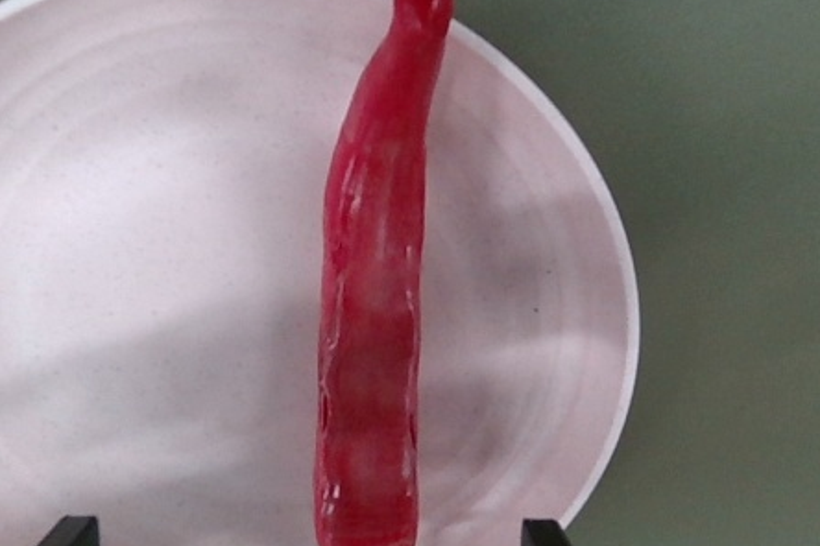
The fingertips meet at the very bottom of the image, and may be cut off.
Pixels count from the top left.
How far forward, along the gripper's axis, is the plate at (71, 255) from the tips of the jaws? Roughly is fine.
3 centimeters

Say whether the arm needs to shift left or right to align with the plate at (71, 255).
Left

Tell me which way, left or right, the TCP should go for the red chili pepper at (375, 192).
Right

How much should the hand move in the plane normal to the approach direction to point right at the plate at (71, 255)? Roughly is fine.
7 centimeters to the left / 6 centimeters up

